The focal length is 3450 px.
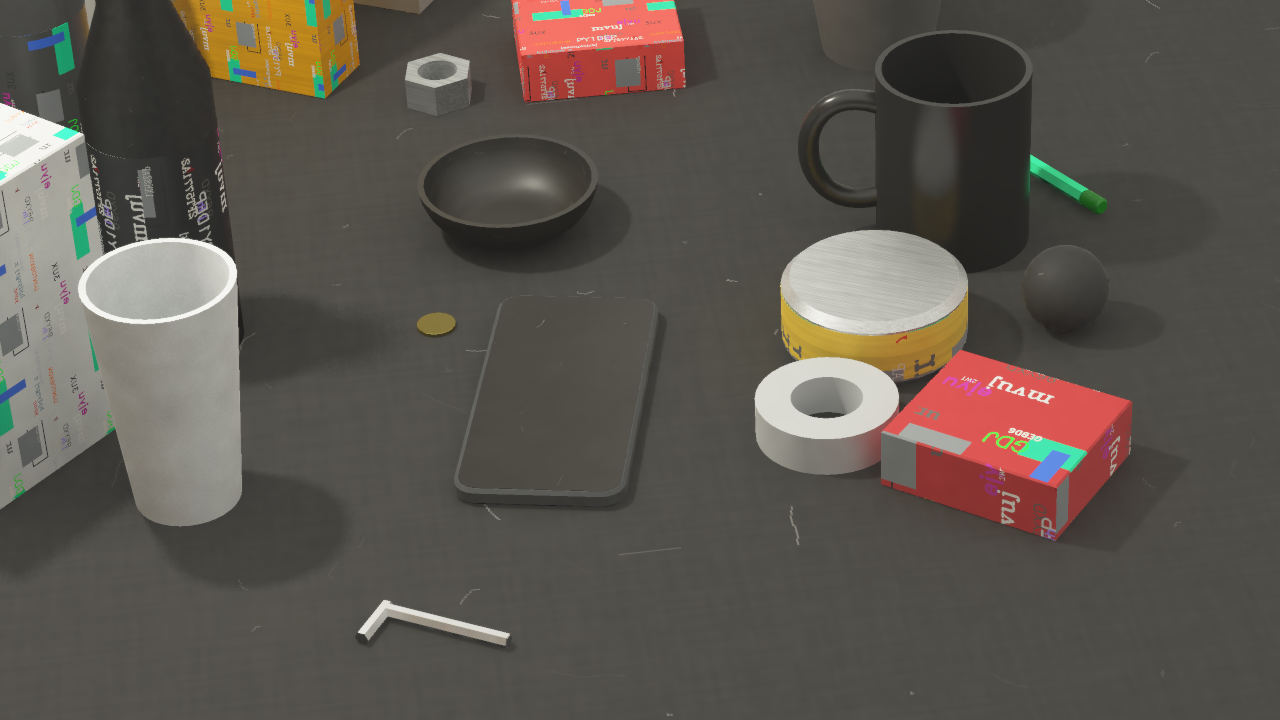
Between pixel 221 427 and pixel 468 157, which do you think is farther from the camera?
pixel 468 157

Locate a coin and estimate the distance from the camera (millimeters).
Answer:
(436, 325), 1606 millimeters

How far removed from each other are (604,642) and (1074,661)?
19.1 cm

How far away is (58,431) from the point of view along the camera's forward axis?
151.8cm

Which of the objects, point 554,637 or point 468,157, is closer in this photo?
point 554,637

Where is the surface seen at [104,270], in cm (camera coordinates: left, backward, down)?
(22.7, -146.1, -3.8)

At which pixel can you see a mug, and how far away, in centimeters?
(942, 144), 158.8 centimeters

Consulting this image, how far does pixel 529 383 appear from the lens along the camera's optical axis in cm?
155.2

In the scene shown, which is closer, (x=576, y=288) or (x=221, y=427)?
(x=221, y=427)

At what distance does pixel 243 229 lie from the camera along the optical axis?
5.541 ft

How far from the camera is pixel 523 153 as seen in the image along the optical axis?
1.700 meters

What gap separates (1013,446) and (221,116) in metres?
0.521

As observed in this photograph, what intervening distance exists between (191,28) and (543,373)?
35.9cm

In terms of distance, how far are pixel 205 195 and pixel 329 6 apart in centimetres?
25.6

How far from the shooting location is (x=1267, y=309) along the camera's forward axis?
5.217ft

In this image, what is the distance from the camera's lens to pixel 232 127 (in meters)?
1.773

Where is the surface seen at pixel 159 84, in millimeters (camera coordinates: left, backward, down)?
(210, -1508, -121)

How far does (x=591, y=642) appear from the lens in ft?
4.622

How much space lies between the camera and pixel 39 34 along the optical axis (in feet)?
5.328
